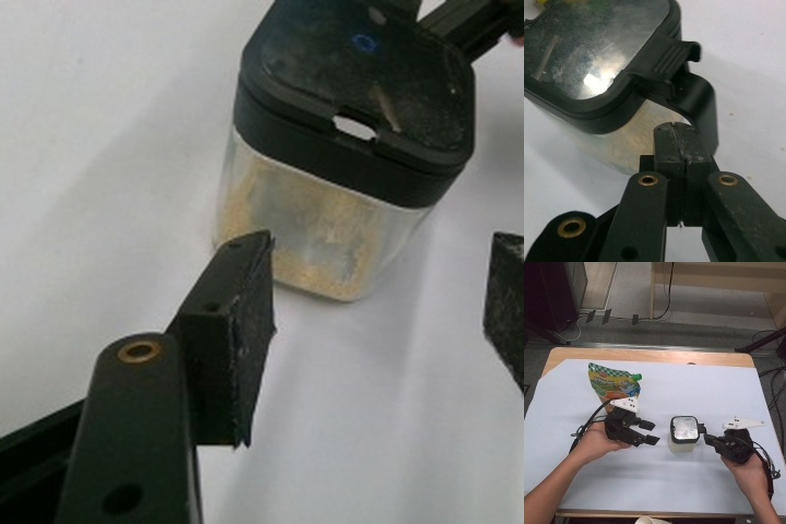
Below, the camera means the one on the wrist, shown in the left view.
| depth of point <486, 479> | 0.170 meters. |
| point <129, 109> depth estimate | 0.237 meters. |
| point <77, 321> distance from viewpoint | 0.176 meters. |
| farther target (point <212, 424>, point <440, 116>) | Point <440, 116>. |
